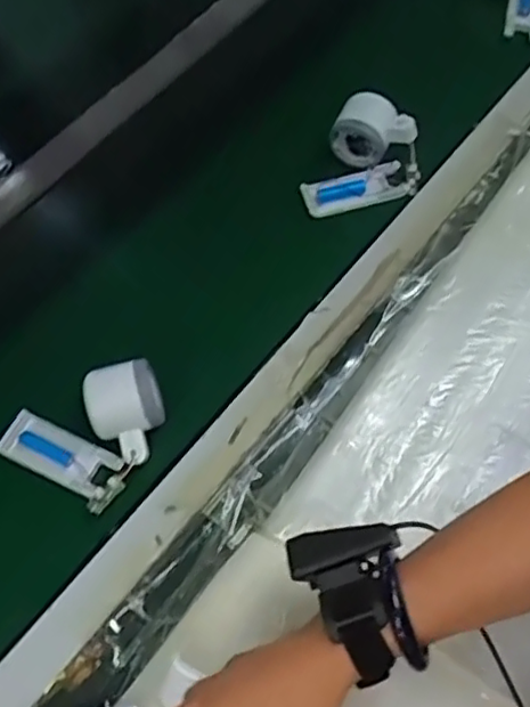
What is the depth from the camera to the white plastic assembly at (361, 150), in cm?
68.3
